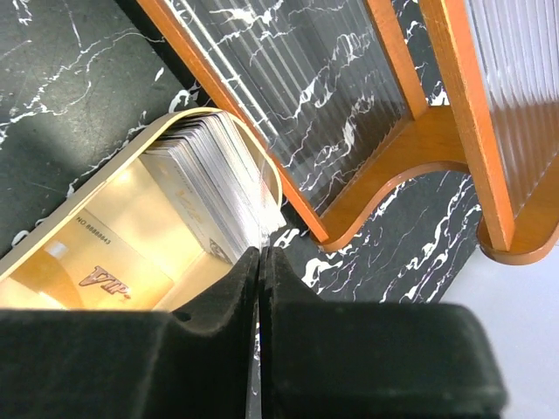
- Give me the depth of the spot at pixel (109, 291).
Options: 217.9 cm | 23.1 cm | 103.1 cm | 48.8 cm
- 23.1 cm
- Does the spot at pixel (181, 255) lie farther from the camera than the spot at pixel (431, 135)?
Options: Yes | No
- No
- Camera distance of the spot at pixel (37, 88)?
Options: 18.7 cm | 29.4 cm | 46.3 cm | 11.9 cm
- 18.7 cm
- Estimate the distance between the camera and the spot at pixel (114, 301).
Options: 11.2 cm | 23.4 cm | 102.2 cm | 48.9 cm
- 23.4 cm
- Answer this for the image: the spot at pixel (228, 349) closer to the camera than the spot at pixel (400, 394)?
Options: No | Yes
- No
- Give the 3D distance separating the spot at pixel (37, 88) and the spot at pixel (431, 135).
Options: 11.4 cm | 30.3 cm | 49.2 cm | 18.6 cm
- 30.3 cm
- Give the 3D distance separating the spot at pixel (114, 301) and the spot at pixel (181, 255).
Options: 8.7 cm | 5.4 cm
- 5.4 cm
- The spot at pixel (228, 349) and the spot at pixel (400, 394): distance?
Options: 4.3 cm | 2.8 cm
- 4.3 cm
